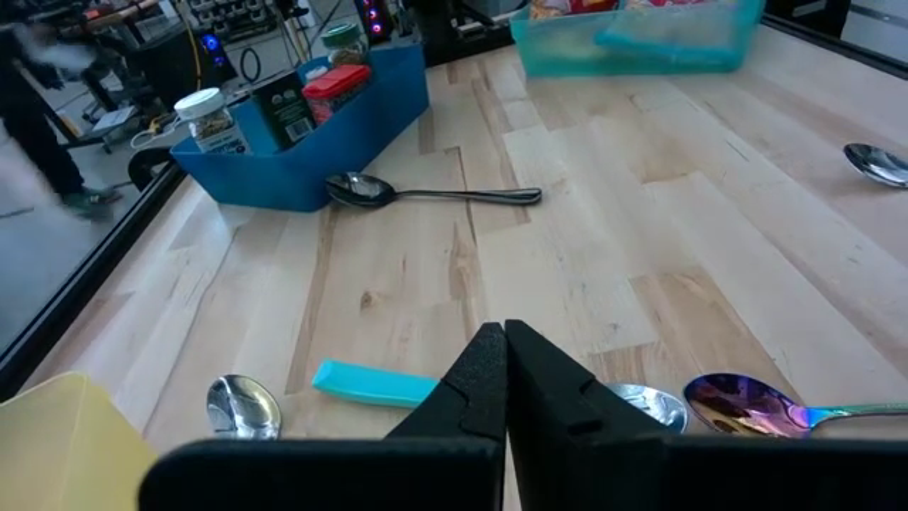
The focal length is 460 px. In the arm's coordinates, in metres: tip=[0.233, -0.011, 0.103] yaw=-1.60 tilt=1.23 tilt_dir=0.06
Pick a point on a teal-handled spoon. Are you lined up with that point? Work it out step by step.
Teal-handled spoon: pixel (372, 382)
Spot straight below the gripper: below the image
Error right in the image ≈ -0.086 m
Error up in the image ≈ 0.078 m
Image right, in the arm's axes = (cos(yaw), sin(yaw)) = (cos(-1.60), sin(-1.60)) = (-0.029, -1.000)
Image up, in the arm's axes = (-sin(yaw), cos(yaw)) = (1.000, -0.029)
Move = error right × image right + error up × image up = -0.086 × (-0.029, -1.000) + 0.078 × (1.000, -0.029) = (0.080, 0.084) m
Target = tip + move = (0.233, -0.011) + (0.080, 0.084) = (0.313, 0.073) m
Distance to move = √(0.080² + 0.084²) = 0.116 m
Lined up (within 0.02 m)? 0.116 ≥ 0.02, so no
